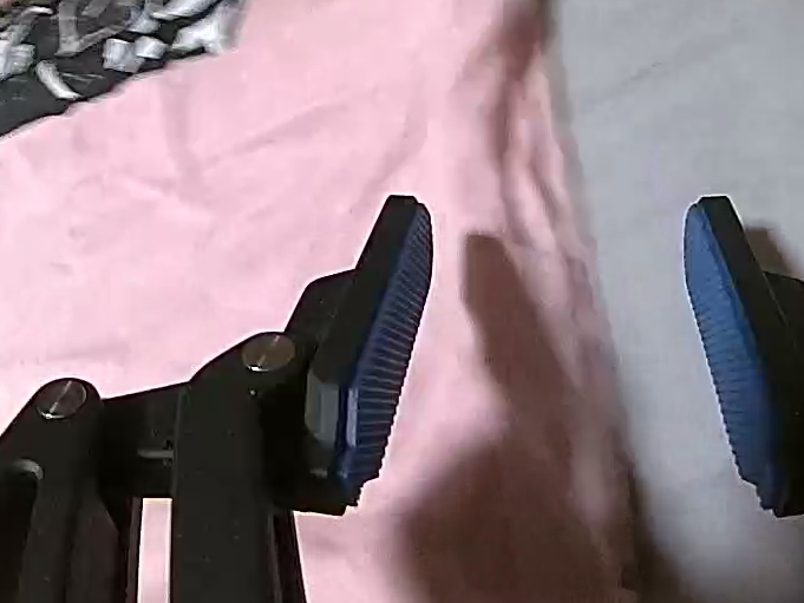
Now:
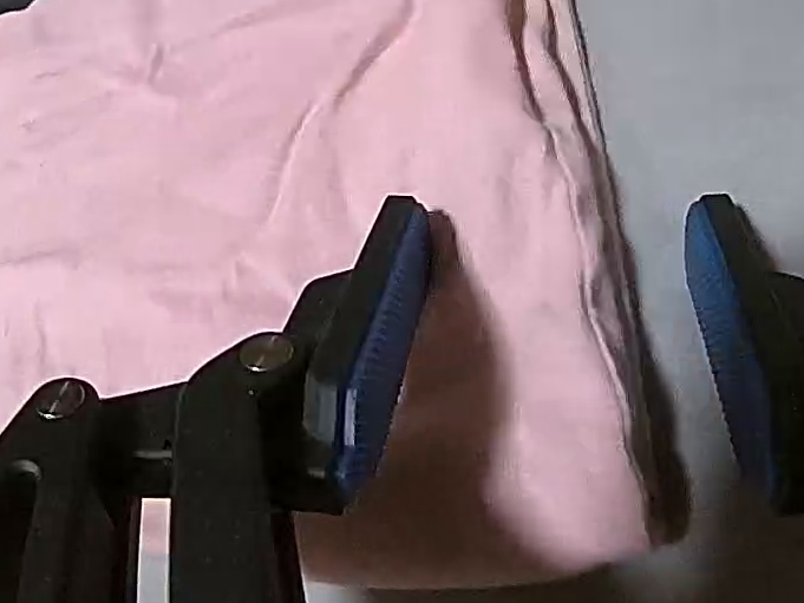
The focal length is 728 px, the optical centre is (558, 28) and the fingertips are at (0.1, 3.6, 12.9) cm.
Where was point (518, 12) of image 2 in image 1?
[507, 143]
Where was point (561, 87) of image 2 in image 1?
[548, 213]
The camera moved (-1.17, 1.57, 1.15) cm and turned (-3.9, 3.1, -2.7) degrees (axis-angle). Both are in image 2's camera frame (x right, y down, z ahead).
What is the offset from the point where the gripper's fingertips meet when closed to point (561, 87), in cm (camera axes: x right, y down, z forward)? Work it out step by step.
In image 1: (548, 213)
Lens distortion: small
Corrected for the turn = (548, 213) rotated by (3.9, -3.1, 2.7) degrees = (502, 160)
Shift in y = 160 - 87 = 73 px
Pixels from centre = 160 - 28 = 132 px
Depth = (focal length × move down - pixels from centre × move ahead) / shift = (728 × 1.57 - 132 × 1.15) / 73 = (1142.96 - 151.8) / 73 = 991.16 / 73 = 13.6 cm
Right of the camera = (x - centre x) × depth / focal length = (561 - 558) × 13.6 / 728 = 0.1 cm
Down from the camera = (y - centre y) × depth / focal length = (87 - 28) × 13.6 / 728 = 1.1 cm
Offset = (right, down, depth) - fingertips = (0.1, 1.1, 13.6) - (0.1, 3.6, 12.9) = (0.0, -2.5, 0.7) cm
Would closing now pinch that exact spot? no
